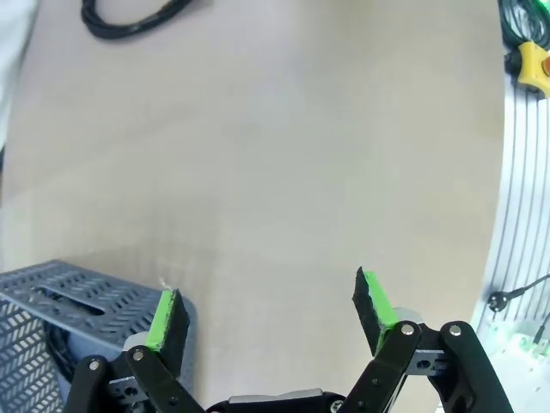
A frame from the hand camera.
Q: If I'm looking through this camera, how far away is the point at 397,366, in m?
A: About 0.078 m.
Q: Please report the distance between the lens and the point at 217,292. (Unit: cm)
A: I'd say 29.6 cm.
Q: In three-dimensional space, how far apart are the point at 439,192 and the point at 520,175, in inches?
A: Around 11.2 in.
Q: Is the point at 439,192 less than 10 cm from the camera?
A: No
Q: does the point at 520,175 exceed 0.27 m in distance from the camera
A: Yes
